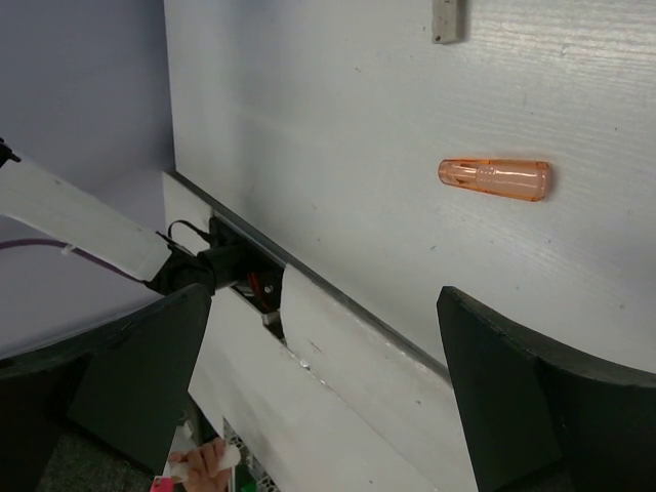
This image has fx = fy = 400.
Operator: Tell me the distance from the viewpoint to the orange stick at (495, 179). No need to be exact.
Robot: Depth: 29 cm.
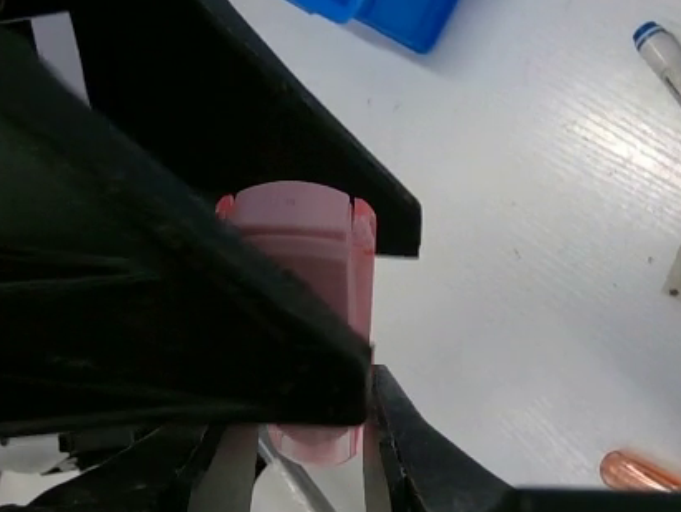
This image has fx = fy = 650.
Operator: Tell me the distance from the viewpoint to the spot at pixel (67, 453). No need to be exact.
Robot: Depth: 46 cm.
